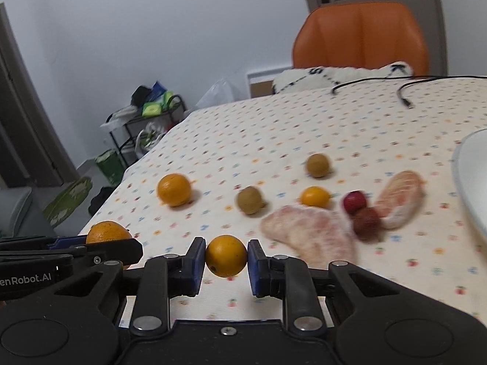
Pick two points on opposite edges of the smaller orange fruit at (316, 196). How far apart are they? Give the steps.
True size ≈ 2.6 cm
Edges: (300, 194), (329, 198)
Apparent size = √((329 − 300)² + (198 − 194)²) = 29 px
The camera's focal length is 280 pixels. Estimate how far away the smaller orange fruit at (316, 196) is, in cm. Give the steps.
Depth = focal length × true size / apparent size = 280 × 2.6 / 29 = 25.1 cm
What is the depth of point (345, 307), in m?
0.068
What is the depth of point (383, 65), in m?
0.735
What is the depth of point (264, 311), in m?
0.175
